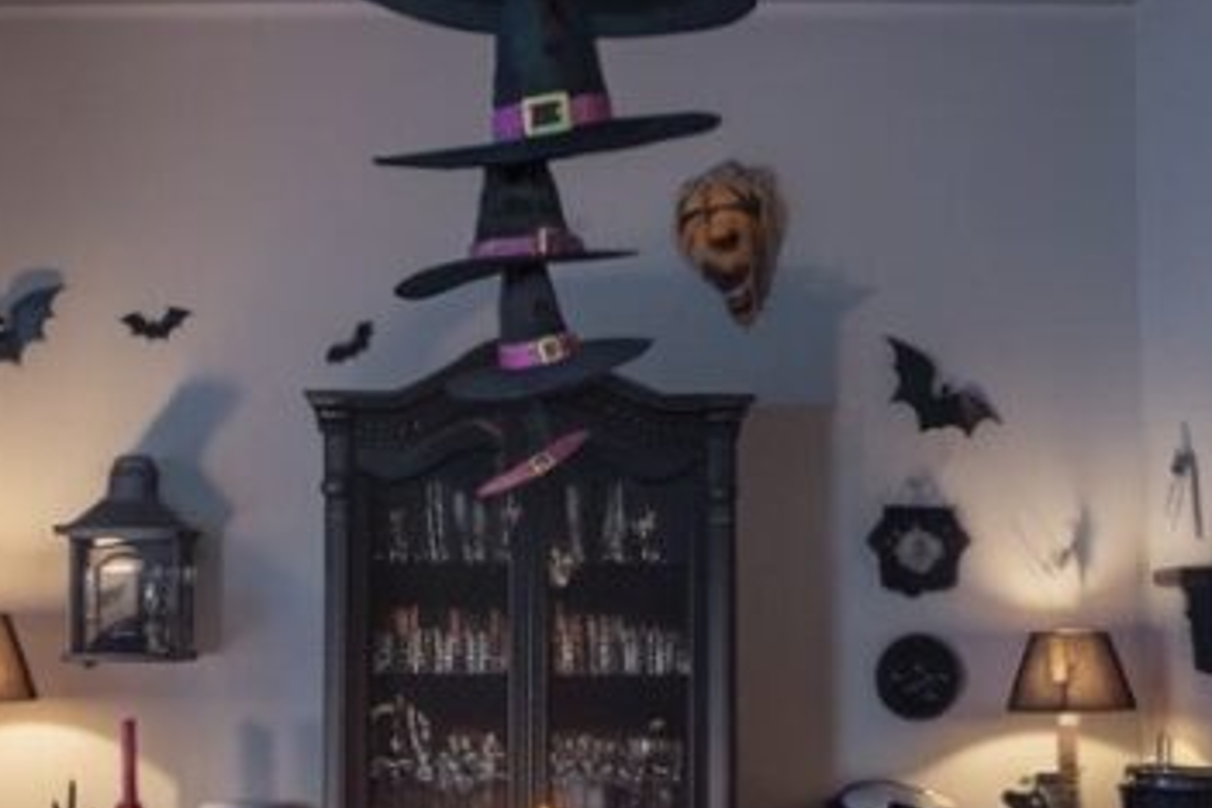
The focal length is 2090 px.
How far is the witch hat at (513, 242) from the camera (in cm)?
320.5
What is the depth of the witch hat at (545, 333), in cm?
324.8
